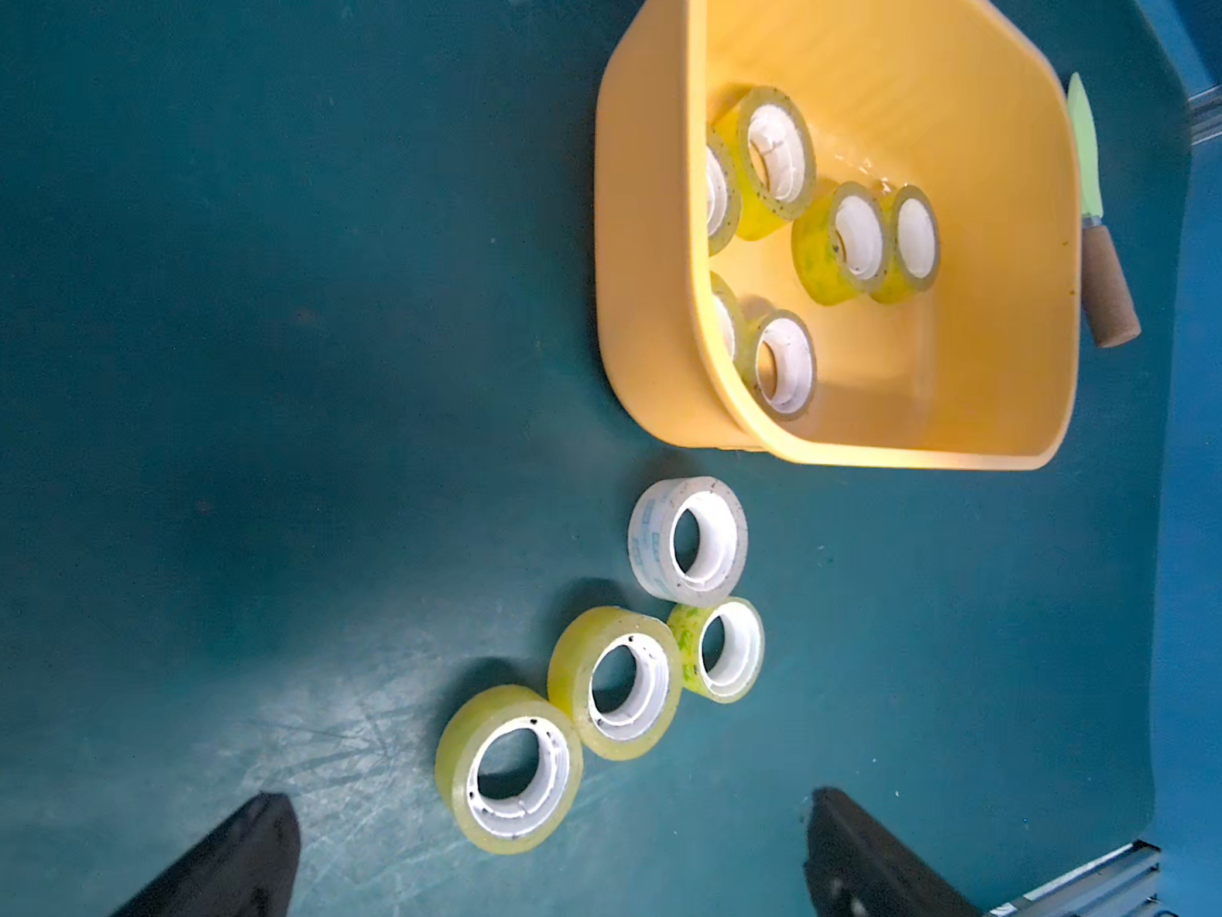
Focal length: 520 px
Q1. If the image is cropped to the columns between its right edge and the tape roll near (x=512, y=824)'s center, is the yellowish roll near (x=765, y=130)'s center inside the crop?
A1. yes

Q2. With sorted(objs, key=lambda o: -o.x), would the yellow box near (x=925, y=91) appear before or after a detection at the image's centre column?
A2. before

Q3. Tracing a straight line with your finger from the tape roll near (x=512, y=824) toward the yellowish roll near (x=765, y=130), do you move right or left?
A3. right

